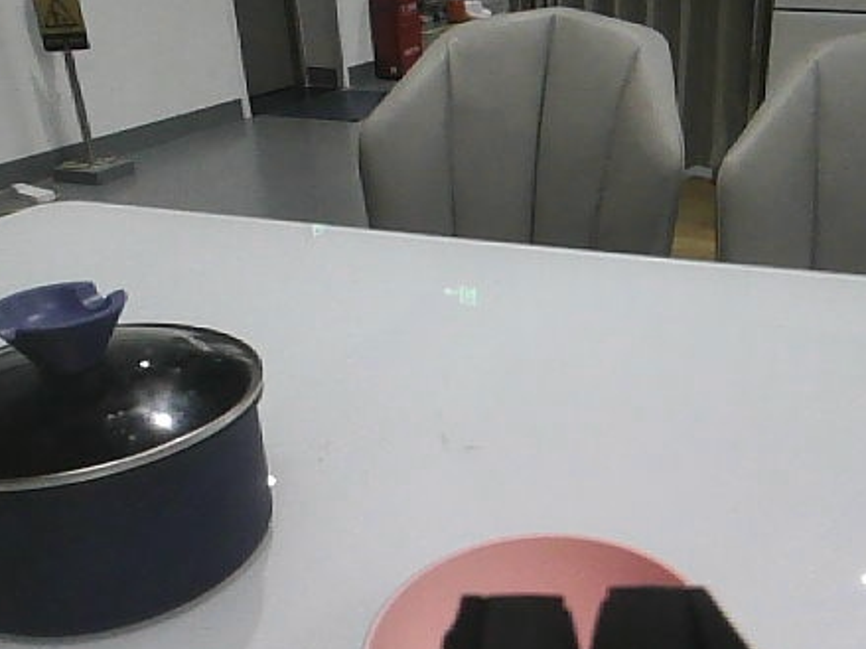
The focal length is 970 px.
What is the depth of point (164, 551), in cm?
44.3
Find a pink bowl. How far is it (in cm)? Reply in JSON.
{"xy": [575, 569], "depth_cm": 42.4}
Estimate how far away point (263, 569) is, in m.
0.501
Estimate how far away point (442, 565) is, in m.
0.406
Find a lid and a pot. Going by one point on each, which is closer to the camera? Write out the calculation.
Lid: at (22, 423), depth ≈ 48.3 cm
Pot: at (105, 486), depth ≈ 41.2 cm
Compare the depths: 41.2 < 48.3
Answer: pot
